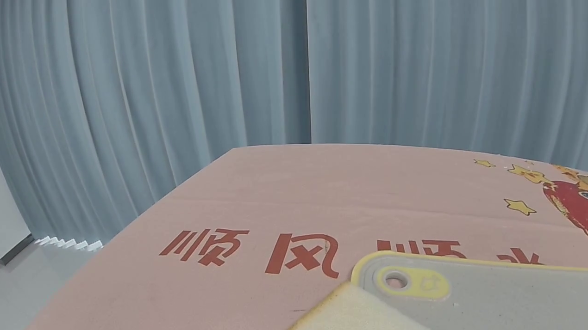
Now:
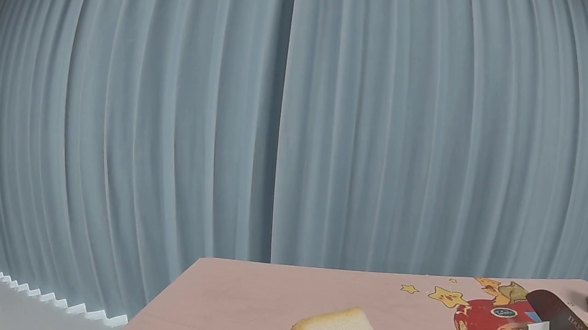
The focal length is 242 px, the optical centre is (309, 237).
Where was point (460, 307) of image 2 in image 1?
[546, 184]
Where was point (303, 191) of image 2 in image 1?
[342, 84]
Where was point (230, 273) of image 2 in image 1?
[269, 155]
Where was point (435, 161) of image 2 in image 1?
[490, 46]
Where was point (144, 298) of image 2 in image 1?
hidden
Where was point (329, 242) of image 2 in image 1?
[376, 140]
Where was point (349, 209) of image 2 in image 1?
[396, 102]
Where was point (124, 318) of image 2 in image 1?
hidden
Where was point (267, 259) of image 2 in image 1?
hidden
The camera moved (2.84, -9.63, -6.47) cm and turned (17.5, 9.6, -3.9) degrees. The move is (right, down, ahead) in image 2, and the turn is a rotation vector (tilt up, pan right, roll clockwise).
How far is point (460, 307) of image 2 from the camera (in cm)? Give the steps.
Same point in image 1: (546, 184)
Lens distortion: too large to triangulate
Estimated depth: about 39.5 cm
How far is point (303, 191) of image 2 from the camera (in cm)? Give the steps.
Same point in image 1: (342, 84)
Lens distortion: too large to triangulate
Estimated depth: about 98.2 cm
